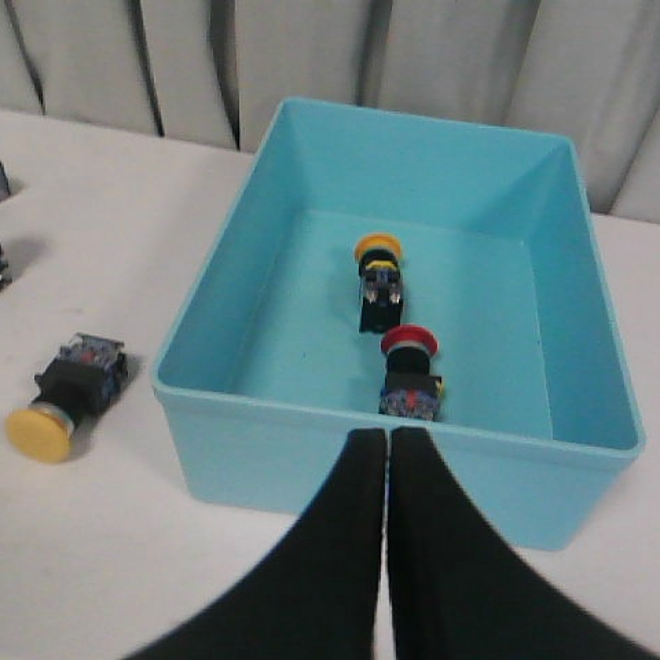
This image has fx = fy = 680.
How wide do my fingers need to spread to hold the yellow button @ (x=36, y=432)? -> 0.037 m.
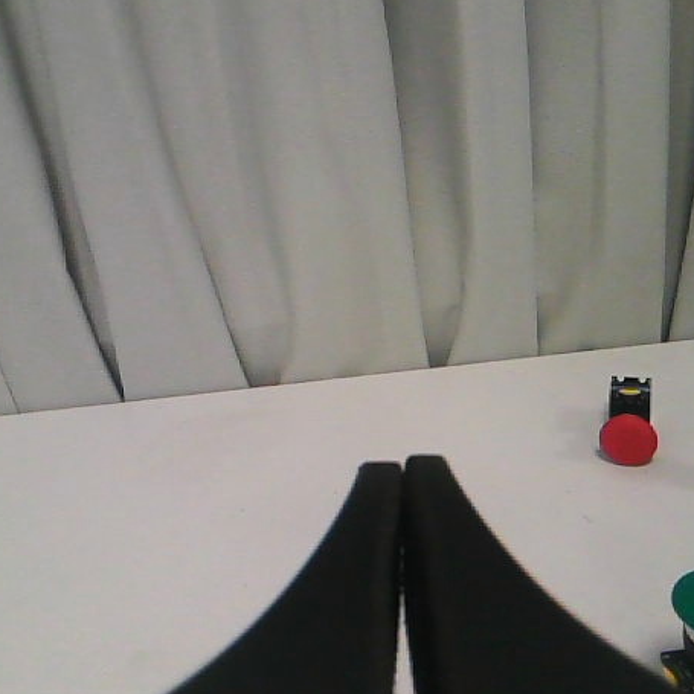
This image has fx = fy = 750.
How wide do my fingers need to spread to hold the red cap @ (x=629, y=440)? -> 0.037 m.
